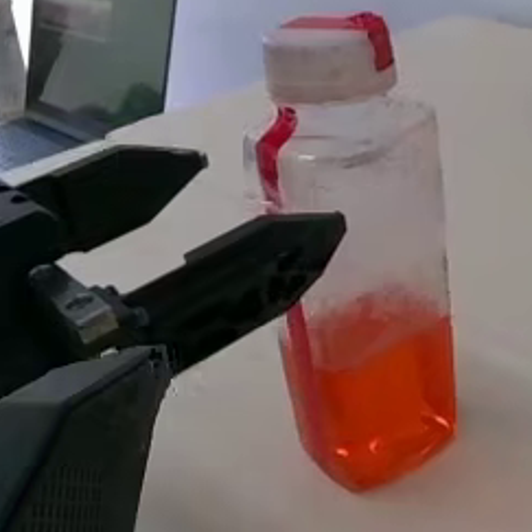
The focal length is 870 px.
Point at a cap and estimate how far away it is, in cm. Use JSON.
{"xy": [327, 60], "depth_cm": 26.4}
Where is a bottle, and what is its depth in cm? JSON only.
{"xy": [347, 147], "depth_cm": 26.6}
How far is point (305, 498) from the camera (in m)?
0.310
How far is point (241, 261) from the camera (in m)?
0.237
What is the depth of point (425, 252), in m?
0.296
